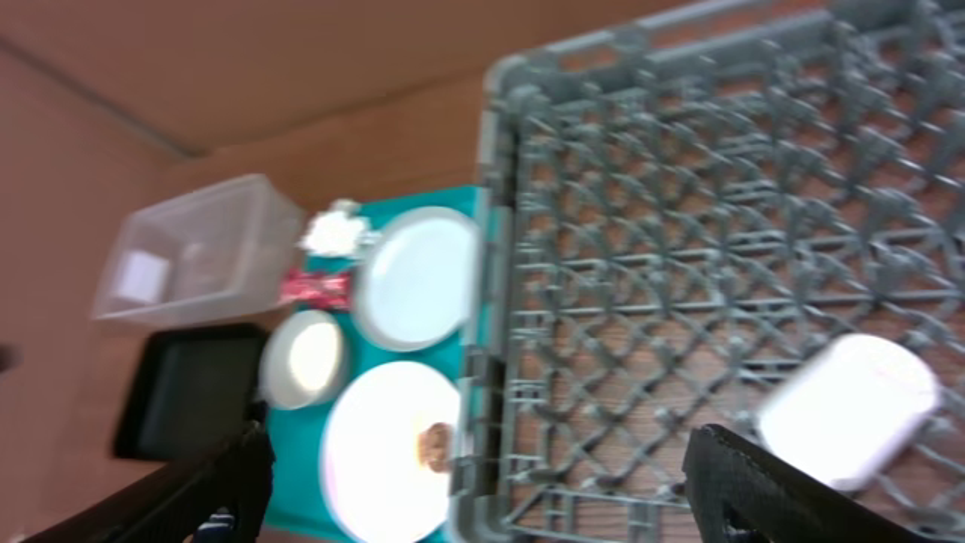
teleop check: sideways distance from claw to the white cup located at (x=845, y=411)? [centimeters] Answer in a sentence.

The horizontal offset in the image from the tool tip to the white cup located at (x=845, y=411) is 22.7cm to the right.

